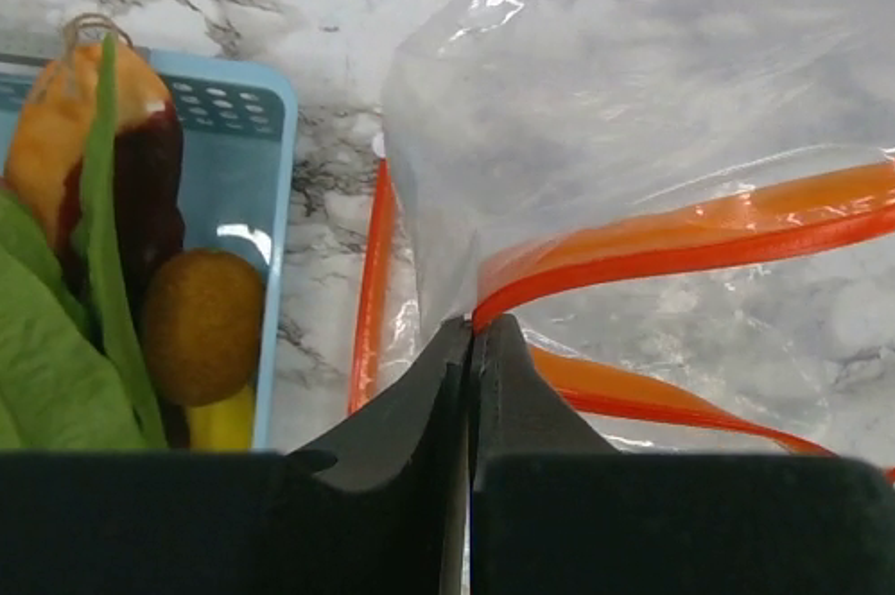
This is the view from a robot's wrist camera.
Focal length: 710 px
The food at (201, 327) length? A rough figure will do.
Answer: ~7cm
Find the distance between the basket and the camera. A rough figure will do.
Answer: ~34cm
Estimate the distance from the camera to the food at (201, 327). A rough figure will do.
Answer: ~28cm
